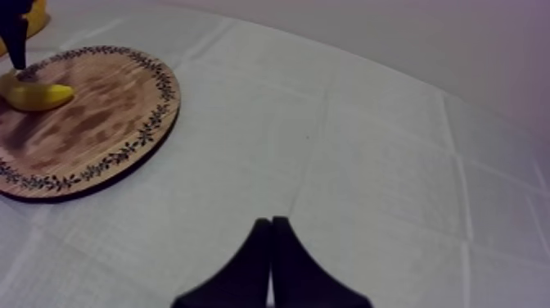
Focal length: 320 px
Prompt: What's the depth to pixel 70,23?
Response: 0.487 meters

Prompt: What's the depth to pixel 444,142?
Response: 0.468 meters

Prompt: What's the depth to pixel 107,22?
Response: 0.505 meters

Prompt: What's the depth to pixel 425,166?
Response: 0.414 meters

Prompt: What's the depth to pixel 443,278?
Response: 0.297 meters

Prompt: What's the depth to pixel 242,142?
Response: 0.369 meters

